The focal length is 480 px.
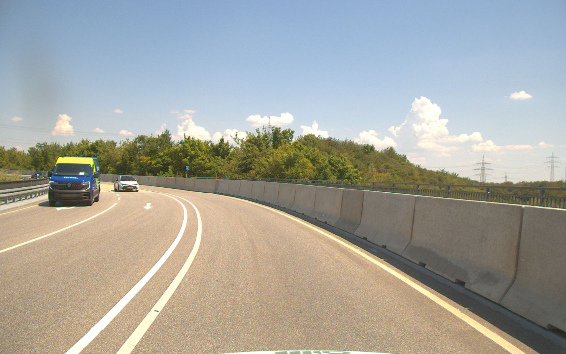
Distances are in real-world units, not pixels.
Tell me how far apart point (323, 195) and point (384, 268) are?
8.97m

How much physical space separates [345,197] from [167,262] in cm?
701

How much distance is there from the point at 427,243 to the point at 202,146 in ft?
228

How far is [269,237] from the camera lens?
39.7 ft

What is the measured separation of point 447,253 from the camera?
739 cm

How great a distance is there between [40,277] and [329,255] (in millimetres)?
5003

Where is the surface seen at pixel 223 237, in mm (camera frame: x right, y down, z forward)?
(-1656, 1534, 12175)

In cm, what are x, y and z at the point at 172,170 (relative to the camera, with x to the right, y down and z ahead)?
(-1757, -59, 7227)

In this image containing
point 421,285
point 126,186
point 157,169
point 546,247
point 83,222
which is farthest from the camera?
point 157,169

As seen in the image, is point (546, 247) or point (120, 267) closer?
point (546, 247)

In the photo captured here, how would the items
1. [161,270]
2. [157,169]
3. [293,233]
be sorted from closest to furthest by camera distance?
[161,270]
[293,233]
[157,169]

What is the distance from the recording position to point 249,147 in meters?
53.4

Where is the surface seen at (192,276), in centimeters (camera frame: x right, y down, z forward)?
(-143, 148, 719)

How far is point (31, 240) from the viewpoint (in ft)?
37.5

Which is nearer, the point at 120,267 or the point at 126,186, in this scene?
the point at 120,267

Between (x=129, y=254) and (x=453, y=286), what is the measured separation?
614 centimetres

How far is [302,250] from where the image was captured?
396 inches

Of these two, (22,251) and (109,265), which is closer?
(109,265)

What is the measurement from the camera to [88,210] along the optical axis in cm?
2113

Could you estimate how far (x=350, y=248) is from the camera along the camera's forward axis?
1031cm

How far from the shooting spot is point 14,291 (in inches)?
253

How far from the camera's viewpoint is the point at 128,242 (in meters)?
11.1

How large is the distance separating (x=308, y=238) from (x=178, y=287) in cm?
566
